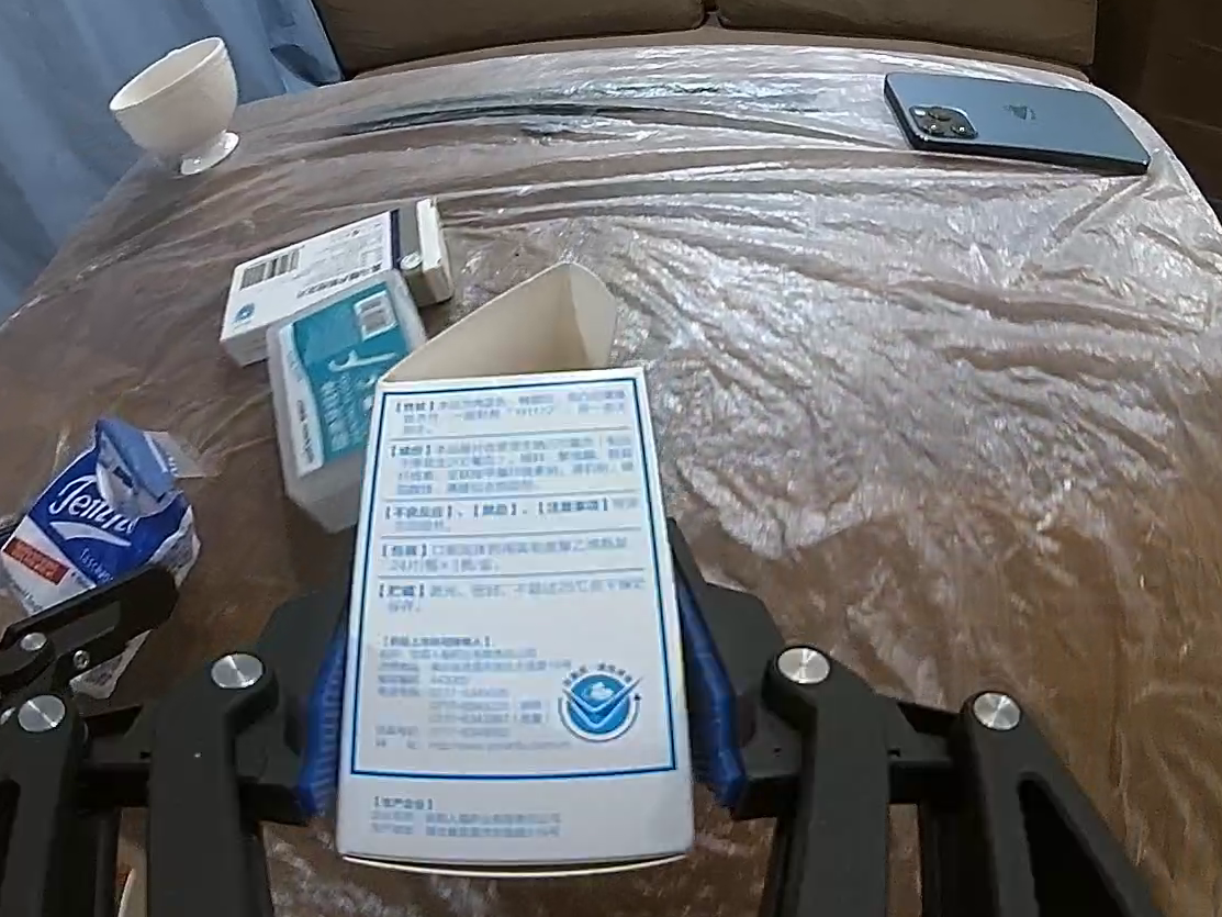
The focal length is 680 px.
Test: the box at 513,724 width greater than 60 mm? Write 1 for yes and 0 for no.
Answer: 0
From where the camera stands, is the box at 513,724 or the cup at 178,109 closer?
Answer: the box
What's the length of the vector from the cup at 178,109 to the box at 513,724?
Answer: around 0.406 m
